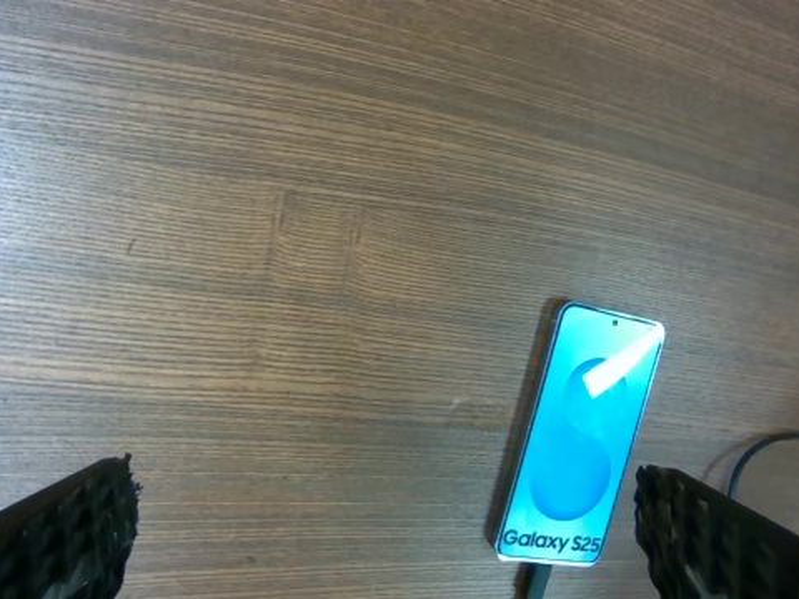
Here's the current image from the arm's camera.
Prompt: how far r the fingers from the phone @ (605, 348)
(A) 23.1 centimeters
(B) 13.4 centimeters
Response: (A) 23.1 centimeters

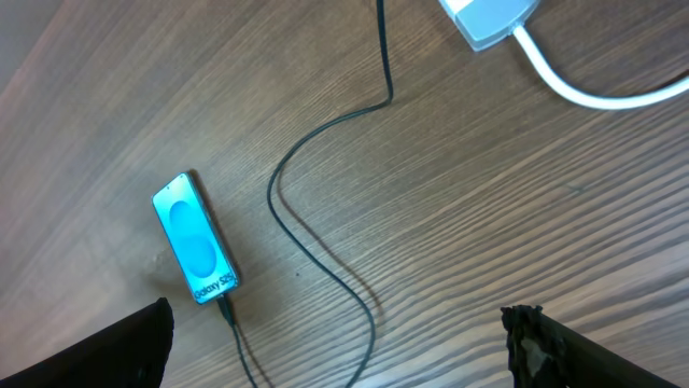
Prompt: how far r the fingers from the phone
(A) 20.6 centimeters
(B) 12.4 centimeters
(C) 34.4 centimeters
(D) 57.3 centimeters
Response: (C) 34.4 centimeters

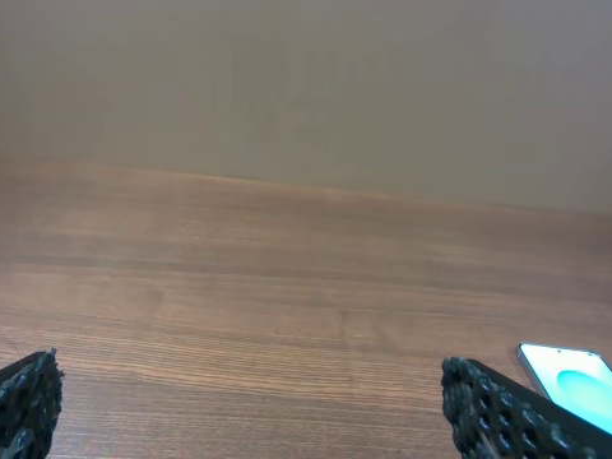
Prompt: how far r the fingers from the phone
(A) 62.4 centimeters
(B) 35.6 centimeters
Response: (B) 35.6 centimeters

